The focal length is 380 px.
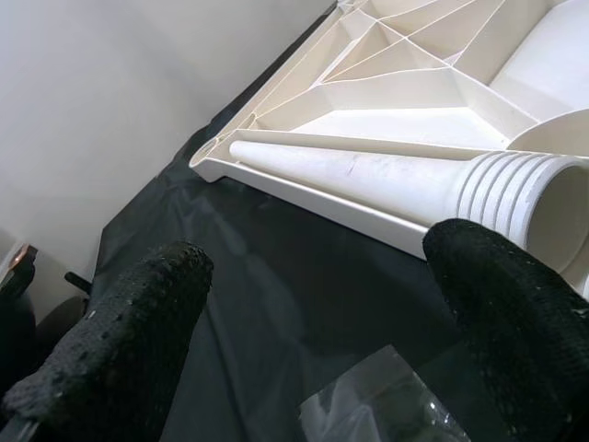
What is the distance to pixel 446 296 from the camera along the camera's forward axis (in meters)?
0.093

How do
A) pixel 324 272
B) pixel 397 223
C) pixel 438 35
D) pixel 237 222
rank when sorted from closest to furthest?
pixel 397 223, pixel 324 272, pixel 438 35, pixel 237 222

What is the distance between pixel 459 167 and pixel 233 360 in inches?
7.22

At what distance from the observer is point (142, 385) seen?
0.063 meters

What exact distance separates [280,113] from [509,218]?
12.90 inches

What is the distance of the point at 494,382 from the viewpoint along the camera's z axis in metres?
0.075

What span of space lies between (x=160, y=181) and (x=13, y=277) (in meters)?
0.262

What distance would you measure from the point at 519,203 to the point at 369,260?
0.360 feet

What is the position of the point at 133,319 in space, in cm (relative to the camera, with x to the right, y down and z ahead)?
(-2.8, 1.7, 6.4)

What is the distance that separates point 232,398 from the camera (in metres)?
0.227

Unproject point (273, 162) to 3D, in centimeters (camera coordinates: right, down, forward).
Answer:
(-2.3, -5.2, 33.3)

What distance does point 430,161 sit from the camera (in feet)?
0.609

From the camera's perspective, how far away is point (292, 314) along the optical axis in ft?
0.792

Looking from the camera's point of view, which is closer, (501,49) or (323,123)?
(501,49)

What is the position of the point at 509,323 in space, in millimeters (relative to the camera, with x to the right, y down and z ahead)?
(38, 19, 69)

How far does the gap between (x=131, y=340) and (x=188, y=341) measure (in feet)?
0.085

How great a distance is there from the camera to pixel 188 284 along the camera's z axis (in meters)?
0.085

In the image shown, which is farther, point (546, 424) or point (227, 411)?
point (227, 411)

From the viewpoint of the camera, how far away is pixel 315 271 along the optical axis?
253 millimetres

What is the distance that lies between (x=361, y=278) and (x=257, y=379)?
0.286ft

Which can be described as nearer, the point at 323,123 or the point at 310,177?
the point at 310,177

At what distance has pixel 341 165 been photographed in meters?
0.244

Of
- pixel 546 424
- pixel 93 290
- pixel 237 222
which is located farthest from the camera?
pixel 93 290
